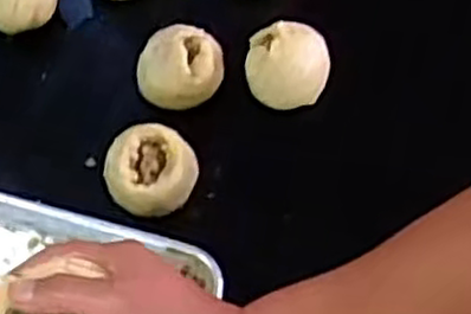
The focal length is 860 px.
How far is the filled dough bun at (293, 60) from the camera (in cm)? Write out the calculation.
Edges: (287, 20), (287, 112)
True size ≈ 8.3 cm
Apparent size = 112 - 20 = 92 px
Depth = focal length × true size / apparent size = 860 × 8.3 / 92 = 77.6 cm
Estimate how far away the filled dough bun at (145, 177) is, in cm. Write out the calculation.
Edges: (102, 170), (199, 170)
True size ≈ 8.3 cm
Apparent size = 199 - 102 = 97 px
Depth = focal length × true size / apparent size = 860 × 8.3 / 97 = 73.6 cm
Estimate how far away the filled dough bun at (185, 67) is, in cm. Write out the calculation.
Edges: (136, 67), (224, 67)
True size ≈ 8.1 cm
Apparent size = 224 - 136 = 88 px
Depth = focal length × true size / apparent size = 860 × 8.1 / 88 = 79.2 cm
